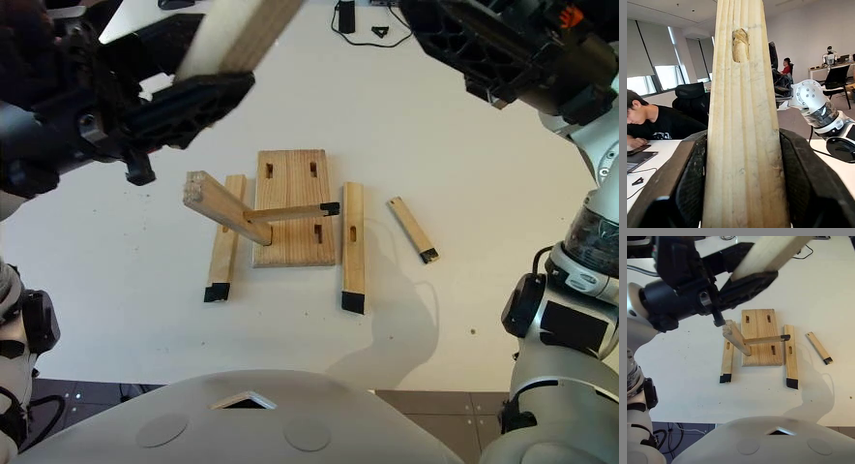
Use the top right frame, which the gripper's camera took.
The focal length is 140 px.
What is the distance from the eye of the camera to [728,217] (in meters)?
0.061

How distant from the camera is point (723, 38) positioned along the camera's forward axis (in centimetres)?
10.5

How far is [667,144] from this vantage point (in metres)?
0.904

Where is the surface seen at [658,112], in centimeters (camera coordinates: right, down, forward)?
(-54.8, -0.7, 94.8)

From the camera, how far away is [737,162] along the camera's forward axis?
0.232 feet

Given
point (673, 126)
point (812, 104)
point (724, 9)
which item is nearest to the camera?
point (724, 9)

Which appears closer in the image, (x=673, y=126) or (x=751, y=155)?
(x=751, y=155)

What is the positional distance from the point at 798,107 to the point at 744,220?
30.6cm

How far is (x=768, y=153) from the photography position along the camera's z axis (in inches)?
2.81

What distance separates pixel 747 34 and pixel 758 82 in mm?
38

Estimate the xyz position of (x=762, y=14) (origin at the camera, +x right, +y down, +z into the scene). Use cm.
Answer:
(1.6, -7.4, 11.3)

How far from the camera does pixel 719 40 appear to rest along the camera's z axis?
0.106 meters

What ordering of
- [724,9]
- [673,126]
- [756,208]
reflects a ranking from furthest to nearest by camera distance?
[673,126]
[724,9]
[756,208]

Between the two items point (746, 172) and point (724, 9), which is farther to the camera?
point (724, 9)

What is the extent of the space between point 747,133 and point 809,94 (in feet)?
0.869

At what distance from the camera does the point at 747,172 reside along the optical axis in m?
0.068

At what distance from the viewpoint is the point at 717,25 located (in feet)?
0.365

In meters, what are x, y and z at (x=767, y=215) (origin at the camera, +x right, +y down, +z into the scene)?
(0.011, 0.044, 0.060)

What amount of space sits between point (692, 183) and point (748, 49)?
86 mm

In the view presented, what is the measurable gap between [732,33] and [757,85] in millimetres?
45

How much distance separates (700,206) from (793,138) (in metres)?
0.056

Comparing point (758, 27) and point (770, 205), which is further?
point (758, 27)

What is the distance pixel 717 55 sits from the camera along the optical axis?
0.101m
